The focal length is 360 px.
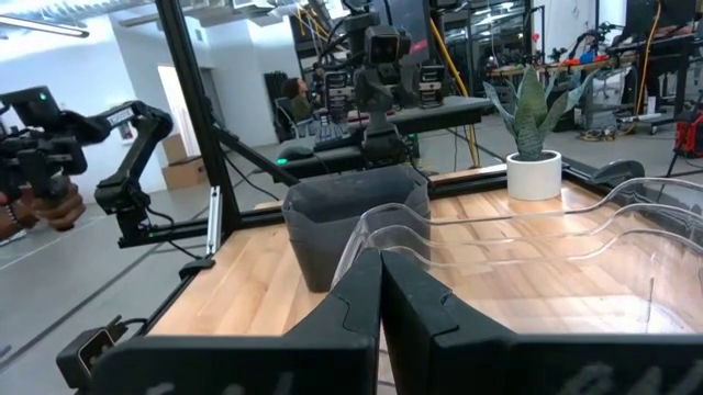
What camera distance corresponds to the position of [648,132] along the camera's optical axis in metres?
3.757

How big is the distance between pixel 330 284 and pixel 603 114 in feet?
15.825

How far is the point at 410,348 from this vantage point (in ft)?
0.242

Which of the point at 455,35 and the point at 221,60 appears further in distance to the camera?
the point at 221,60

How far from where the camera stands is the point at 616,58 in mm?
3952

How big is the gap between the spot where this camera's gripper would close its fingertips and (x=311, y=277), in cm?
39.4

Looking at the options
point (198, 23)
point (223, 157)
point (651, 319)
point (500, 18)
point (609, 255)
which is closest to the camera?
point (651, 319)

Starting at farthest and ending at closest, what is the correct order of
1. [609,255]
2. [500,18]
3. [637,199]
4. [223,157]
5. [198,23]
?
[198,23] → [500,18] → [223,157] → [637,199] → [609,255]

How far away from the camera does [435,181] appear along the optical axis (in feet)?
2.758

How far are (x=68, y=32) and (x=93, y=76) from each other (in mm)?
537

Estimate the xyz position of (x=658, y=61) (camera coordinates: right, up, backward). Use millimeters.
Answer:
(3308, 1471, -3768)

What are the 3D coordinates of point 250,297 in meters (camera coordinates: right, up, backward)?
(-0.144, -0.144, -0.518)

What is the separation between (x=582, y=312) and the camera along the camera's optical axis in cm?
37.5

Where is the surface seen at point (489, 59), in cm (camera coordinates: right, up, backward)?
(172.7, 172.4, -436.7)

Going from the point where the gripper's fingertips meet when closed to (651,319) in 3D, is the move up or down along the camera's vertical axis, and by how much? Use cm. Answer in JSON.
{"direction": "down", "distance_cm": 10.2}

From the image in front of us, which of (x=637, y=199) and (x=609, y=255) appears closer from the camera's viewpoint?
(x=609, y=255)

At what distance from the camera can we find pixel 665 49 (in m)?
3.689

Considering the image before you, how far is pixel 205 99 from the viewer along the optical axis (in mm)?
743

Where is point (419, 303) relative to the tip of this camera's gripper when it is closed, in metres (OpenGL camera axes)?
(0.003, -0.002, 0.039)

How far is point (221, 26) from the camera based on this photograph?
4.859 meters

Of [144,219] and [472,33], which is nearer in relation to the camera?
[144,219]

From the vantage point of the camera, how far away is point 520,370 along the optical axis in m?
0.037

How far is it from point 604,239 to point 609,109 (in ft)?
14.844

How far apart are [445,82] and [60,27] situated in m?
5.515

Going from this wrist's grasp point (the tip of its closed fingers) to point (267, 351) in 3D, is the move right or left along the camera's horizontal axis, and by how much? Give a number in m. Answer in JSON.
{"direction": "left", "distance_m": 0.018}

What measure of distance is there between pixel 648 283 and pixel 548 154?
1.154 feet

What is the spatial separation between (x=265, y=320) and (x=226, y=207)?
0.398m
